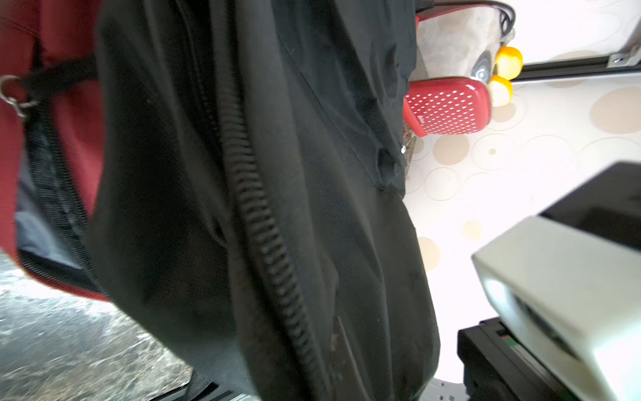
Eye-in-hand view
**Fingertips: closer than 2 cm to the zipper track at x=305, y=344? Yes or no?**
No.

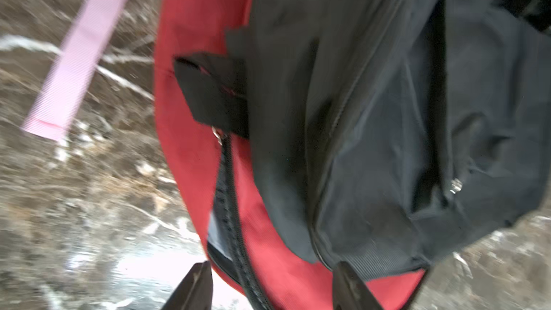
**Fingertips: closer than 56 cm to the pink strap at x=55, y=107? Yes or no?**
Yes.

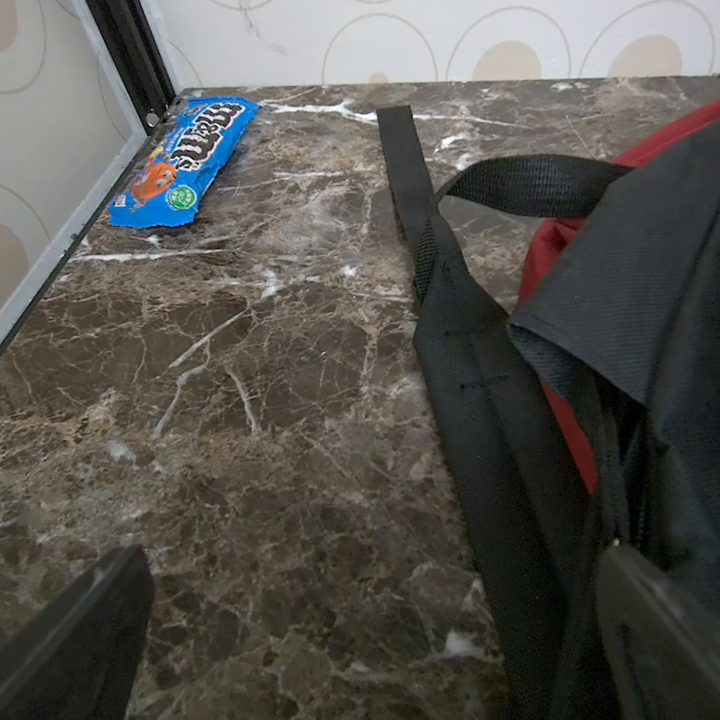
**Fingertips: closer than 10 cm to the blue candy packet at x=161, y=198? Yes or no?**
No.

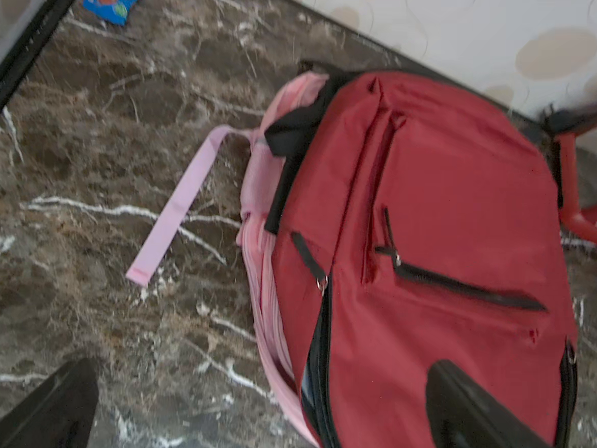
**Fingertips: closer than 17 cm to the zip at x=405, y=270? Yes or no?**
No.

